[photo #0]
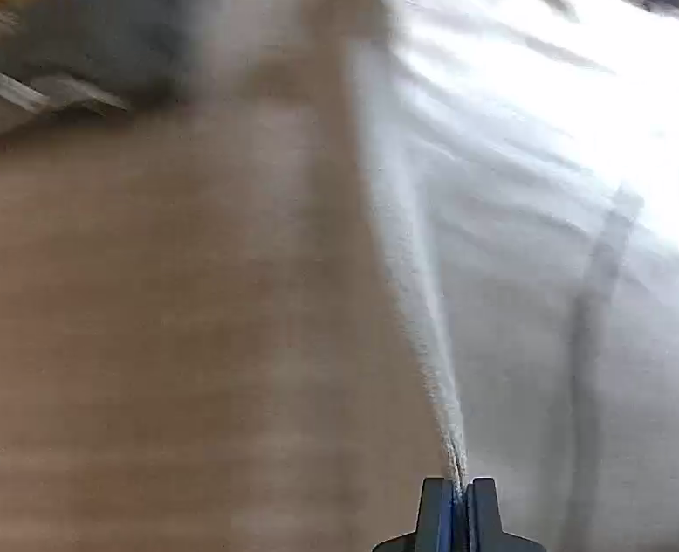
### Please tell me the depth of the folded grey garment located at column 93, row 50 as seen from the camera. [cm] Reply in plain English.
It's about 35.0 centimetres away.

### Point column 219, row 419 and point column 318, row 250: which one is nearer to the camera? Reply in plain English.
Point column 219, row 419.

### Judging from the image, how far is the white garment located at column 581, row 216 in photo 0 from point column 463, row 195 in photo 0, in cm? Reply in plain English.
Around 7.5 centimetres, point to point.

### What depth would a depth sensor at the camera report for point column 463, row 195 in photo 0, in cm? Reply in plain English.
31.3 centimetres.

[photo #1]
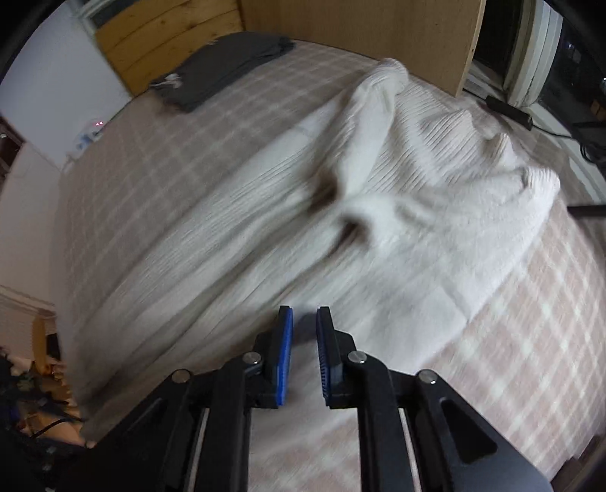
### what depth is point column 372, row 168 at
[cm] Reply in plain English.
16.0 centimetres, roughly.

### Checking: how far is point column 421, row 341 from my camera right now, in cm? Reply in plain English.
Around 11.1 centimetres.

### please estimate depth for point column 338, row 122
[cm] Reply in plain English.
About 17.4 centimetres from the camera.

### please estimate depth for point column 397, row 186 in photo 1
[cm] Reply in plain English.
About 15.1 centimetres from the camera.

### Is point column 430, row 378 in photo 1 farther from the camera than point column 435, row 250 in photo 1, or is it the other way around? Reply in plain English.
I'd go with point column 435, row 250 in photo 1.

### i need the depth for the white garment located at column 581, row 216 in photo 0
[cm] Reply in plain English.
Depth: 30.7 centimetres.

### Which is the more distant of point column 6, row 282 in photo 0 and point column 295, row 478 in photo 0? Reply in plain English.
Point column 6, row 282 in photo 0, by depth.

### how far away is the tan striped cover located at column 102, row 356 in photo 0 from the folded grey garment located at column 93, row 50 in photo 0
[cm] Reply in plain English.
Around 23.2 centimetres.

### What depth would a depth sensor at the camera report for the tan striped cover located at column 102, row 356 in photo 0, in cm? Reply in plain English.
The depth is 27.2 centimetres.

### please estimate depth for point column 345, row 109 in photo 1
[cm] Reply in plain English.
Approximately 17.8 centimetres.

